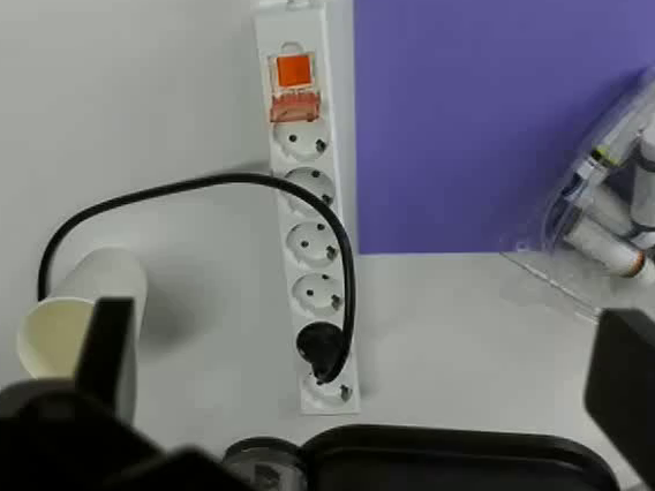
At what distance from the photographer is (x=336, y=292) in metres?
0.647

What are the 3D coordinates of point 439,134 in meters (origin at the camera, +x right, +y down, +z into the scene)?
(0.079, -0.080, 0.622)

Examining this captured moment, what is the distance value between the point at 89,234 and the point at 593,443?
0.450 metres

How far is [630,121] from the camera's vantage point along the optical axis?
0.570m

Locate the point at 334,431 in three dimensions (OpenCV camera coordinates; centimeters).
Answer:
(0.5, 16.1, 74.0)

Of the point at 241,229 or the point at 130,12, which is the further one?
the point at 241,229

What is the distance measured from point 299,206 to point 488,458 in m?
0.280

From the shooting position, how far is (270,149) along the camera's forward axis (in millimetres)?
588

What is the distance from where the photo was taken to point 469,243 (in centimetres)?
66.1

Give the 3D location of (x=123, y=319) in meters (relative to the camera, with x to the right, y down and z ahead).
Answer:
(-0.035, 0.013, 0.143)

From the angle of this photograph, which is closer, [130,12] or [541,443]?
[130,12]

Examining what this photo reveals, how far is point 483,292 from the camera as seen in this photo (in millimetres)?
679

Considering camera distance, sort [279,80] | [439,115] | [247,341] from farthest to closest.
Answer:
[247,341] → [439,115] → [279,80]

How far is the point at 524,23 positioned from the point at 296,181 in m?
0.185

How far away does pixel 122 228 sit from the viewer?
25.99 inches

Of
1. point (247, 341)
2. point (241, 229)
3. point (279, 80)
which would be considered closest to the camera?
point (279, 80)

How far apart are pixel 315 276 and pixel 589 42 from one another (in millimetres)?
248

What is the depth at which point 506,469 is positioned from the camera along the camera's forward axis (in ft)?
2.368

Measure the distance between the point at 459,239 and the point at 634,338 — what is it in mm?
508

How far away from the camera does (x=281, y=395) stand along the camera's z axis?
0.728 meters

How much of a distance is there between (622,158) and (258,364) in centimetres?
32.2

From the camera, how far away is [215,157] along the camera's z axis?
0.631 m

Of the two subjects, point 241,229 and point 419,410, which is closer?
point 241,229
